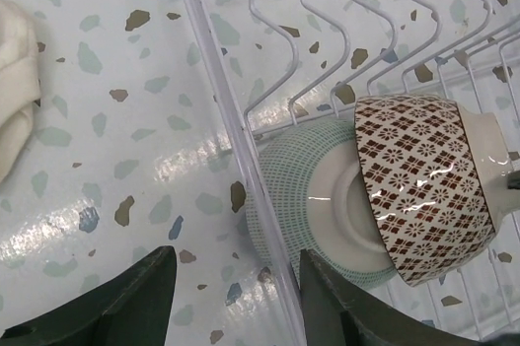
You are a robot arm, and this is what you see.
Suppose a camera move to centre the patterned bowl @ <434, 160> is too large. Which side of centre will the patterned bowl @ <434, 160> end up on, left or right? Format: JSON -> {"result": "left"}
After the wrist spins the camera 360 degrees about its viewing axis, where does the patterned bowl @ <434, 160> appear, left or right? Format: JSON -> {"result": "right"}
